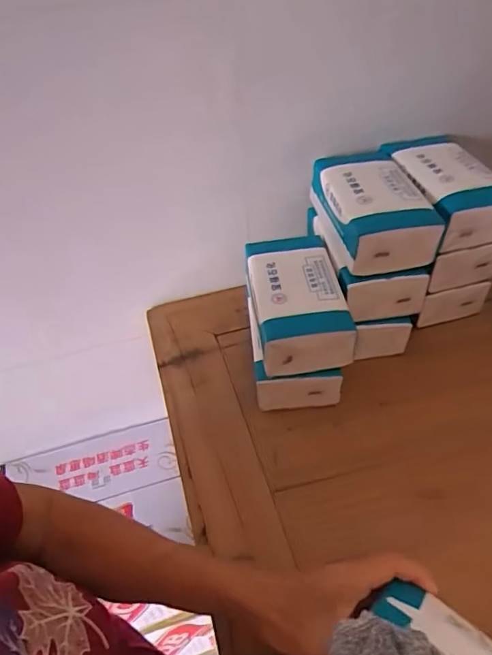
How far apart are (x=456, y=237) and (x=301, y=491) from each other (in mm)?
309

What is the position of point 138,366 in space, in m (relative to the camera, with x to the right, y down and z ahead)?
(-0.161, 0.059, 0.754)

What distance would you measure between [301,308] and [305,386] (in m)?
0.084

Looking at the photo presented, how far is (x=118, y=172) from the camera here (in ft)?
1.823

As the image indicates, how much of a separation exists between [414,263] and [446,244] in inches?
1.95

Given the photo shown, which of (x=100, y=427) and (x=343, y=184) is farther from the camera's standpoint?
(x=100, y=427)

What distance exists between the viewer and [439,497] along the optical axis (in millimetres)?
475

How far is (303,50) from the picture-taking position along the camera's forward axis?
1.745 feet

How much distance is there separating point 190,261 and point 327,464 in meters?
0.316

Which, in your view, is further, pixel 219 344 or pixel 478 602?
pixel 219 344

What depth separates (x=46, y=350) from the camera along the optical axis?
713mm

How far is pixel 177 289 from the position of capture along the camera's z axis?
0.687 metres

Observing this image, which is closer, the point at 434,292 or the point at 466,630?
the point at 466,630

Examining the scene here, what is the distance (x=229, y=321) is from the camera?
2.147 feet

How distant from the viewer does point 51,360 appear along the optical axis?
2.366 feet

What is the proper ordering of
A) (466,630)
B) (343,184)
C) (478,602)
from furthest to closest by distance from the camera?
(343,184) > (478,602) > (466,630)

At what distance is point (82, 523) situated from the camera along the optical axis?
39.9 centimetres

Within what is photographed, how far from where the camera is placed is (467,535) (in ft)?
1.483

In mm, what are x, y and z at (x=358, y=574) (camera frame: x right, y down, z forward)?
(82, 180, 365)

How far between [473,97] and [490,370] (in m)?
0.410

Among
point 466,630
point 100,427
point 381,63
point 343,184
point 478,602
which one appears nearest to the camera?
point 466,630

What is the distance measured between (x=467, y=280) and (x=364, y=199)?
0.174 m

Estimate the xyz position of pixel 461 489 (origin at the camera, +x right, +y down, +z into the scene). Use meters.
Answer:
(0.205, 0.154, 0.479)
